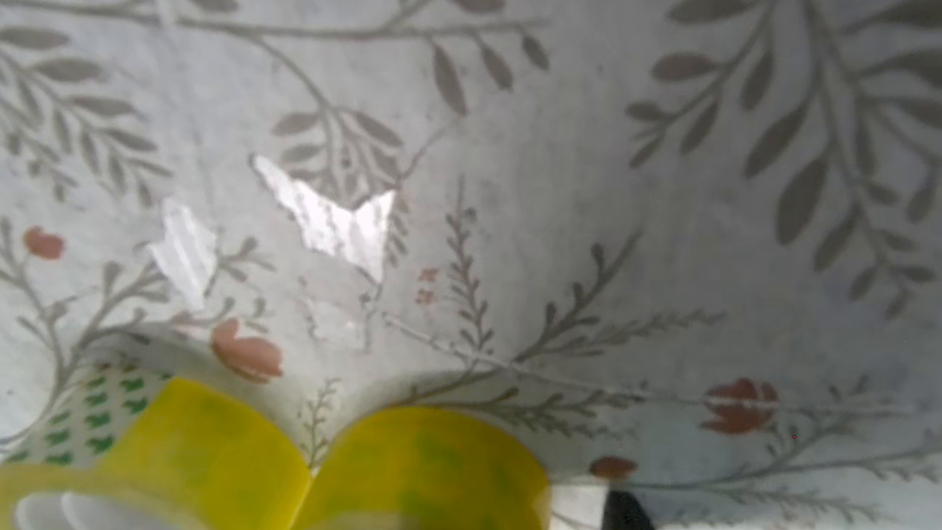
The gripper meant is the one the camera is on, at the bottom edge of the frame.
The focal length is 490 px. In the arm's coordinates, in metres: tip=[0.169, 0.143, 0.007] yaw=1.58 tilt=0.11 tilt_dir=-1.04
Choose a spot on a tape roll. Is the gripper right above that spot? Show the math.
Tape roll: at (429, 474)
Spot straight below the gripper: (541, 521)
Gap right in the image ≈ -0.017 m
Gap up in the image ≈ 0.022 m
Image right, in the arm's axes = (cos(yaw), sin(yaw)) = (cos(1.58), sin(1.58)) = (-0.009, 1.000)
Image up, in the arm's axes = (-sin(yaw), cos(yaw)) = (-1.000, -0.009)
Move = gap right × image right + gap up × image up = -0.017 × (-0.009, 1.000) + 0.022 × (-1.000, -0.009) = (-0.022, -0.017) m
New position = tip + move = (0.169, 0.143) + (-0.022, -0.017) = (0.147, 0.126) m
Distance to move = √((-0.022)² + (-0.017)²) = 0.028 m
Lined up (within 0.02 m)? 0.028 ≥ 0.02, so no
